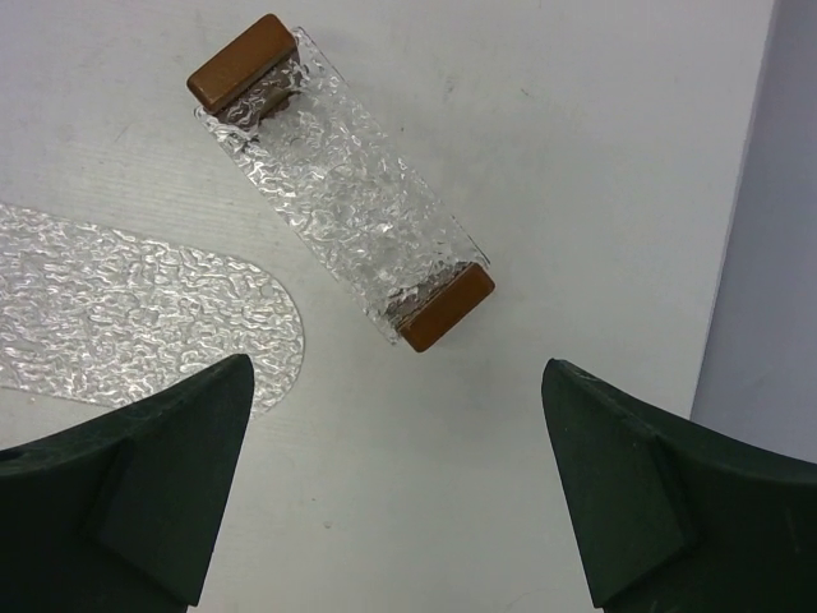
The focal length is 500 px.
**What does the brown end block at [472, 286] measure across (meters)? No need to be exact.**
0.02 m

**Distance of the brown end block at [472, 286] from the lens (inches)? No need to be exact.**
11 in

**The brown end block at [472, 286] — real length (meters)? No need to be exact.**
0.06 m

